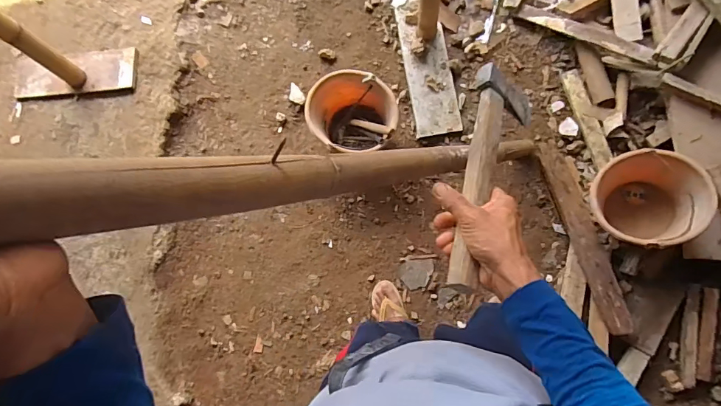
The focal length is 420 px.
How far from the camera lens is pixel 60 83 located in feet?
4.742

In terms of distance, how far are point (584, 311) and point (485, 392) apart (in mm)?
1004

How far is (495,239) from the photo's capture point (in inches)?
17.01

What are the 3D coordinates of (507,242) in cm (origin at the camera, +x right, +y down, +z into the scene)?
(15.0, 4.0, 42.5)

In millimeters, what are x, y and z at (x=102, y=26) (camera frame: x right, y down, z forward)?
(-950, -646, 1528)

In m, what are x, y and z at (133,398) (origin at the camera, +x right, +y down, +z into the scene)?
(-0.154, 0.132, 0.282)

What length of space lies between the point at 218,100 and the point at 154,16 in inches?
15.51

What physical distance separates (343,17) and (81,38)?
97.3 cm

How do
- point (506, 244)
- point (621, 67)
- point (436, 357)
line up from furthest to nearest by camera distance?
point (621, 67), point (436, 357), point (506, 244)

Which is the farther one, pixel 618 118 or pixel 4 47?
pixel 4 47

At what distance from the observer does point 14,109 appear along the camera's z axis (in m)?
1.487

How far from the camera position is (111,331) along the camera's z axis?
266 millimetres

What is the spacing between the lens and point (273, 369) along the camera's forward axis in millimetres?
1342

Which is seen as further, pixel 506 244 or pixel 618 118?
pixel 618 118

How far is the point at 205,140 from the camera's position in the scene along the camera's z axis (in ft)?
4.803

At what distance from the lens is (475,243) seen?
440 mm

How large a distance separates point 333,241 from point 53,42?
126.4 cm

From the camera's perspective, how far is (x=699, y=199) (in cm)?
106.8

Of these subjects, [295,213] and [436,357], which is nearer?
[436,357]

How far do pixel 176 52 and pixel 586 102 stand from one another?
142.3 centimetres

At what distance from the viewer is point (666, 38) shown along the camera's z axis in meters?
1.287

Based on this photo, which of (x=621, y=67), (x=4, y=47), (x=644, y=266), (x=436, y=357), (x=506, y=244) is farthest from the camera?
(x=4, y=47)

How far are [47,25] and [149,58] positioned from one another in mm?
452
